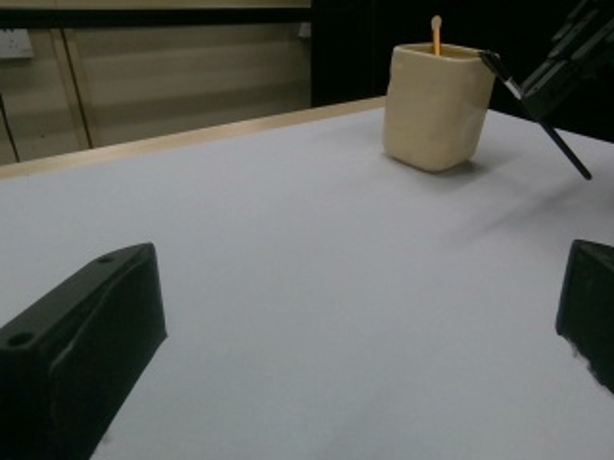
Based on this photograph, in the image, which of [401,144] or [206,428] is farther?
[401,144]

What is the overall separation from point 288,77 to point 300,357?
1788 millimetres

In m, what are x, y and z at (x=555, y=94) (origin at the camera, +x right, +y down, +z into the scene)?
(0.188, -0.102, 0.307)

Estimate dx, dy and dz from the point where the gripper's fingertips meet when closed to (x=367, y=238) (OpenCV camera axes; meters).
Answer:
(0.032, -0.001, 0.198)

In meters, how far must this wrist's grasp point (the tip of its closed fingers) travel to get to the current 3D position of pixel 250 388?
0.114

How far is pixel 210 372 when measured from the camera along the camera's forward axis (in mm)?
203

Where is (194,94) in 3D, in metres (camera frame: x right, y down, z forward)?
(-0.427, -0.516, 1.600)

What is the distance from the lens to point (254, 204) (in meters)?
0.351

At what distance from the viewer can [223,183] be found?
0.381 metres

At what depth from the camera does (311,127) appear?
52.5 centimetres

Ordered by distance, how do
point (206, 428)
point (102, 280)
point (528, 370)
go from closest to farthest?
point (102, 280), point (206, 428), point (528, 370)

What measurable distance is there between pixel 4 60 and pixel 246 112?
0.838 m

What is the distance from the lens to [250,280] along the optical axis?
0.264 metres

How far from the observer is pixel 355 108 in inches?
26.38

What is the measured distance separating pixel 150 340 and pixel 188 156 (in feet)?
1.225

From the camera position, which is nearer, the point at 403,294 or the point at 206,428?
the point at 206,428

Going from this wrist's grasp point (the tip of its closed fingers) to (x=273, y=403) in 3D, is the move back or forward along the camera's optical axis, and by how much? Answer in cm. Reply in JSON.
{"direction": "forward", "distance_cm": 7.7}

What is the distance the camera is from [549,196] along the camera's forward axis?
0.384 meters

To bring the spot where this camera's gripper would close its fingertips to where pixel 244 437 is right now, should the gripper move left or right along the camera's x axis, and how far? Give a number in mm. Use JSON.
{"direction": "left", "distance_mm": 39}

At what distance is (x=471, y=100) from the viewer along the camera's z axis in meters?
0.381

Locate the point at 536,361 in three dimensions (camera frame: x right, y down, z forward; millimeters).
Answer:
(121, 70, 215)

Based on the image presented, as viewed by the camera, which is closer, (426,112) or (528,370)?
(528,370)

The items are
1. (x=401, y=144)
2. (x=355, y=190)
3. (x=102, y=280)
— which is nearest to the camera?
(x=102, y=280)

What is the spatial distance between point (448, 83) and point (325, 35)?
1.100 m

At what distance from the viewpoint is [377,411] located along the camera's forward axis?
18.8 centimetres

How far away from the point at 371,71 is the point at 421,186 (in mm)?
1213

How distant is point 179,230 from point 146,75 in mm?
1353
